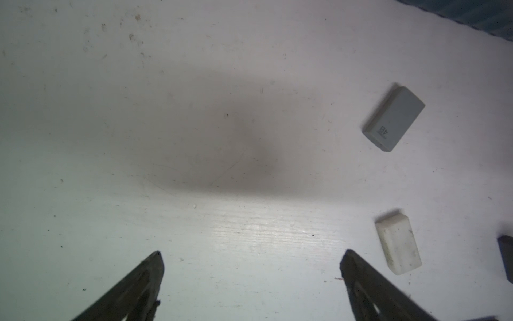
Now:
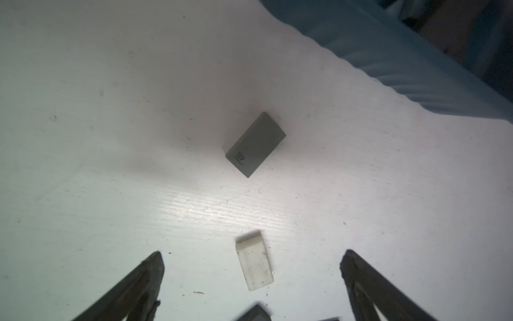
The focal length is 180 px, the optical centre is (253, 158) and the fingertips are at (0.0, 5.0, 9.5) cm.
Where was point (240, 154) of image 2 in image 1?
[383, 129]
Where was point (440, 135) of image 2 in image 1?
out of view
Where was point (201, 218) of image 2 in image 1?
[341, 198]
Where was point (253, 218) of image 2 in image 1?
[391, 196]
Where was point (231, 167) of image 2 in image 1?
[368, 144]
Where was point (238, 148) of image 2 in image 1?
[378, 124]
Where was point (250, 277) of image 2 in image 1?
[398, 258]
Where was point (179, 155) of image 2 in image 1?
[321, 138]
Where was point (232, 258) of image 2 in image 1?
[371, 239]
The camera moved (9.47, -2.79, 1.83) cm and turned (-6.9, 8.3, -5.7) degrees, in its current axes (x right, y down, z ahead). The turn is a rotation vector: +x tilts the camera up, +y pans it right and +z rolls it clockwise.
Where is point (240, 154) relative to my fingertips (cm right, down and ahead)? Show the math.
Match in image 1: (383, 129)
Lens distortion: small
With the camera's turn undone = (383, 129) rotated by (6.9, -8.3, 5.7) degrees = (352, 121)
Parallax in x = 352 - 240 = 112 px
Pixels from centre = 352 - 253 = 99 px
Depth = (focal length * move right - pixels from centre * move ahead) / parallax = (180 * 9.47 - 99 * 1.83) / 112 = (1704.6 - 181.17) / 112 = 1523.43 / 112 = 13.6 cm
Right of the camera = (x - centre x) * depth / focal length = (240 - 253) * 13.6 / 180 = -1.0 cm
Down from the camera = (y - centre y) * depth / focal length = (154 - 158) * 13.6 / 180 = -0.3 cm
Offset = (right, down, depth) - fingertips = (-1.0, -0.3, 13.6) - (0.0, 5.0, 9.5) = (-1.0, -5.3, 4.1) cm
Would closing now pinch that exact spot? no
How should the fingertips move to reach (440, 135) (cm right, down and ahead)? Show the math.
Match in image 1: out of view, so can't triangulate
Depth by eye ~ 17.2 cm
Right of the camera = (x - centre x) * depth / focal length = (440 - 253) * 17.2 / 180 = 17.9 cm
Down from the camera = (y - centre y) * depth / focal length = (135 - 158) * 17.2 / 180 = -2.2 cm
Offset = (right, down, depth) - fingertips = (17.9, -2.2, 17.2) - (0.0, 5.0, 9.5) = (17.9, -7.2, 7.7) cm
Would closing now pinch that exact spot? no
